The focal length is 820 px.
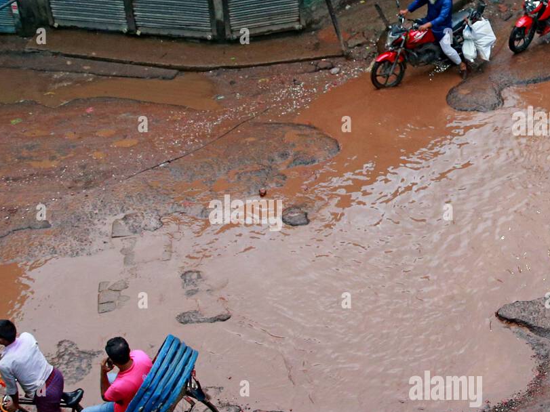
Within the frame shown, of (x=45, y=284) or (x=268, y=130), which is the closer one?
(x=45, y=284)

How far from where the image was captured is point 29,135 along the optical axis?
450 inches

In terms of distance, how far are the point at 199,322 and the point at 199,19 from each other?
20.9 ft

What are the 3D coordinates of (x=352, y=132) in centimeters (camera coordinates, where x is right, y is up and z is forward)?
(104, 99, 1115)

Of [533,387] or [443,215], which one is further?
[443,215]

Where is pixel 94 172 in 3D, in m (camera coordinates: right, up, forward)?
(-2.36, 0.44, 10.66)

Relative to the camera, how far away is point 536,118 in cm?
1097

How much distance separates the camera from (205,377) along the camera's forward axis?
7.91 meters

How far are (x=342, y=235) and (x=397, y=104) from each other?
9.69ft

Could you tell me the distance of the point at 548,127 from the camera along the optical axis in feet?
35.4

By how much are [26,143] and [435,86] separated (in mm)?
5827

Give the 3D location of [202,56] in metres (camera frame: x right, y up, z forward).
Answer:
(-1.16, 2.38, 13.13)

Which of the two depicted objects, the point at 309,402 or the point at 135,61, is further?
the point at 135,61

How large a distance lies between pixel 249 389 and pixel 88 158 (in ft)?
15.0

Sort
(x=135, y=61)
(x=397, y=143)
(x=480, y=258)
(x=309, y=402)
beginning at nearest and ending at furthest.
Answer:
(x=309, y=402) < (x=480, y=258) < (x=397, y=143) < (x=135, y=61)

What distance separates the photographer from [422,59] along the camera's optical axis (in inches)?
469

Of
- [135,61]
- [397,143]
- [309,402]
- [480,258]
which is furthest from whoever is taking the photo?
[135,61]

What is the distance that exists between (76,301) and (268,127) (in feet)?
12.7

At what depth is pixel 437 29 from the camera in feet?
38.3

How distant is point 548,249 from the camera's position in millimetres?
9023

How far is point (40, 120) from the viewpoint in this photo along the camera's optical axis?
11754 millimetres

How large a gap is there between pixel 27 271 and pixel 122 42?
5.58 meters

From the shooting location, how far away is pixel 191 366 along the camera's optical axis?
21.3ft
